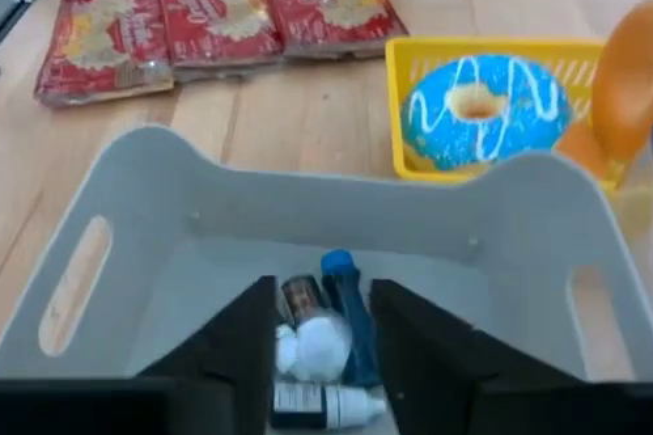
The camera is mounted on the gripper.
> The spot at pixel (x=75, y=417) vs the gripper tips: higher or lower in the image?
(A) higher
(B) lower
(B) lower
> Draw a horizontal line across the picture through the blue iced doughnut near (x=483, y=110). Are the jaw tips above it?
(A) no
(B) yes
(A) no
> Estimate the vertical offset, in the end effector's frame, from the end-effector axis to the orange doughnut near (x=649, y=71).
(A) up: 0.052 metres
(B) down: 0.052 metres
(A) up: 0.052 metres
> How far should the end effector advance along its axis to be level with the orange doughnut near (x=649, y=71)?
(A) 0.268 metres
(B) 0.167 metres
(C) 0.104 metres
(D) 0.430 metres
(C) 0.104 metres
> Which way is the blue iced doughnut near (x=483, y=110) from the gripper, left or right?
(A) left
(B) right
(B) right
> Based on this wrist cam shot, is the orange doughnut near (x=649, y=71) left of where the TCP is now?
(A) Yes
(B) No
(B) No
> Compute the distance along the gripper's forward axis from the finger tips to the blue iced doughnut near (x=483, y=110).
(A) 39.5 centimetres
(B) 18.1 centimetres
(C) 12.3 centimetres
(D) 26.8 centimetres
(C) 12.3 centimetres
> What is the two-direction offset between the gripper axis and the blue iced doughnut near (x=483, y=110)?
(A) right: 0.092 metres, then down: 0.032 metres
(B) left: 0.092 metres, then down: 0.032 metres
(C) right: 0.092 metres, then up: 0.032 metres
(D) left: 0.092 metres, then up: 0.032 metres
(C) right: 0.092 metres, then up: 0.032 metres
